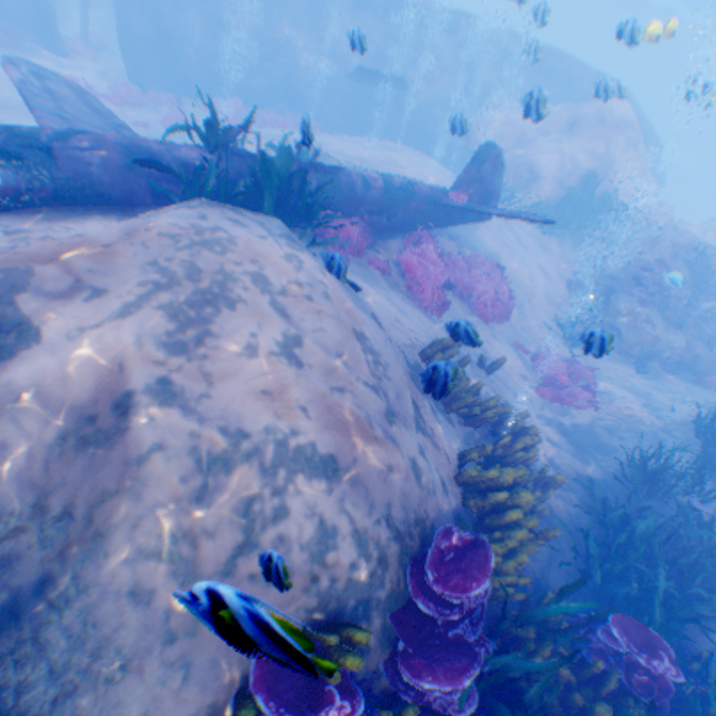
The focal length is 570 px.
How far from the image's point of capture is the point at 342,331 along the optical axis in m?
6.16

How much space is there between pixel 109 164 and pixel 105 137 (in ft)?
1.60

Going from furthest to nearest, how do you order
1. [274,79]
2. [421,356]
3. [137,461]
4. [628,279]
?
[274,79] > [628,279] > [421,356] > [137,461]

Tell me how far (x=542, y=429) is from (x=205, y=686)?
8872 mm

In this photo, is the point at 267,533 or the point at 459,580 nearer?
the point at 267,533

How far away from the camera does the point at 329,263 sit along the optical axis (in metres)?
8.55

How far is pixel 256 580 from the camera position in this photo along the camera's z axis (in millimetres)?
4751

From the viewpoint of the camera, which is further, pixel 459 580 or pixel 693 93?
pixel 693 93

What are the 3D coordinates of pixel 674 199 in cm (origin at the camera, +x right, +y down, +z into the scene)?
(3048, -1492, 5389)

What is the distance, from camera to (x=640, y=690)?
6.42 metres

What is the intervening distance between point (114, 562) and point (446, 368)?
4152 mm

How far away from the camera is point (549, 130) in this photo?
956 inches

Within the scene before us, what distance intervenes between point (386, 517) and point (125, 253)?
353cm

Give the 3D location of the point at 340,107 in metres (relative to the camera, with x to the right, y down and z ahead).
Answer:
(-0.62, -11.01, 27.03)

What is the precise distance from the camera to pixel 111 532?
4.50 m

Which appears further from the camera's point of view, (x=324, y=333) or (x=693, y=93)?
(x=693, y=93)

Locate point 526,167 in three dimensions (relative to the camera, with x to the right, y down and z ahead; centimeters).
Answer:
(644, -702, 2178)

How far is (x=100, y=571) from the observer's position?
174 inches

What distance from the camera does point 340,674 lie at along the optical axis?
4.37 metres

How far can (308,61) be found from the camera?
2608 cm

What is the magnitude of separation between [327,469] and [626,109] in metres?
24.1

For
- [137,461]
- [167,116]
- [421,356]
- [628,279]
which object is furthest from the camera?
[167,116]

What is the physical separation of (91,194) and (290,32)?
2106 cm
